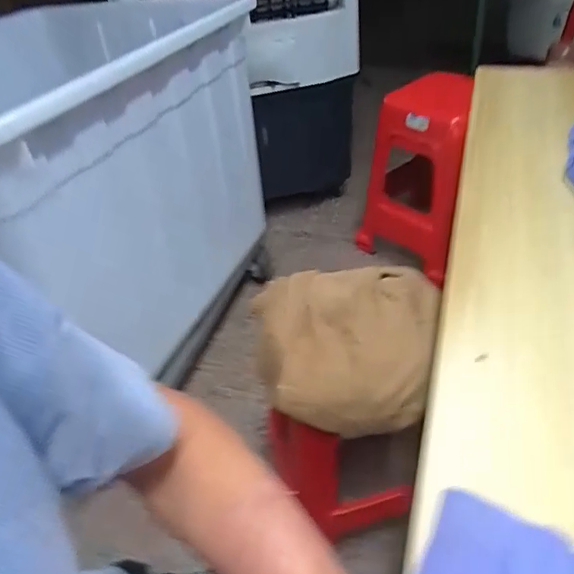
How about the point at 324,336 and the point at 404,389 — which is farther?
the point at 324,336

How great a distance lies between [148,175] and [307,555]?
100.6 centimetres

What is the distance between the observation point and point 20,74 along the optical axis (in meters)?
1.383

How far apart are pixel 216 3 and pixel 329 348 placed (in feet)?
3.431

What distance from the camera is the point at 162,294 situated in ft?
4.360

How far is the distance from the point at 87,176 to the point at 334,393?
0.714 m

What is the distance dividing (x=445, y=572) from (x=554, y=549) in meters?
0.084

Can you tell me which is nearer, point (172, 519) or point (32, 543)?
point (32, 543)

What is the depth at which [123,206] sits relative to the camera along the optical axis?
4.045 feet

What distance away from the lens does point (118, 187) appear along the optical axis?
118.9 cm

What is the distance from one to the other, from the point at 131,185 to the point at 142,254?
0.549ft

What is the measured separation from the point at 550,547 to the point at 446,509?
0.079 m

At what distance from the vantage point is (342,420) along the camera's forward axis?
836mm

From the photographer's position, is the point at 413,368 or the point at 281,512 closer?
the point at 281,512

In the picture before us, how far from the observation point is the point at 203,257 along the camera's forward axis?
134.0 centimetres

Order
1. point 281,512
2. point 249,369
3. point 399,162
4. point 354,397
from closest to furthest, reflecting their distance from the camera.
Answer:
point 281,512 → point 354,397 → point 249,369 → point 399,162

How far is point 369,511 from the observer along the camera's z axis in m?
1.011

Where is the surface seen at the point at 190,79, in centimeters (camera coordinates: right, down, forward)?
(-19.5, -41.9, 110.8)

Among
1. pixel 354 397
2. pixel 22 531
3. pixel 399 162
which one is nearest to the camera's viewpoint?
pixel 22 531

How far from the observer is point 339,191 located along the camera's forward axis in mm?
2072

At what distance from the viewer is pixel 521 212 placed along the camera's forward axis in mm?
777

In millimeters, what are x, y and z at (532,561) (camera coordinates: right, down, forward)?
(183, 204, 390)

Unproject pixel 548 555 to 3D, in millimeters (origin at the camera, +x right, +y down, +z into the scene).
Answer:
(195, 201, 391)
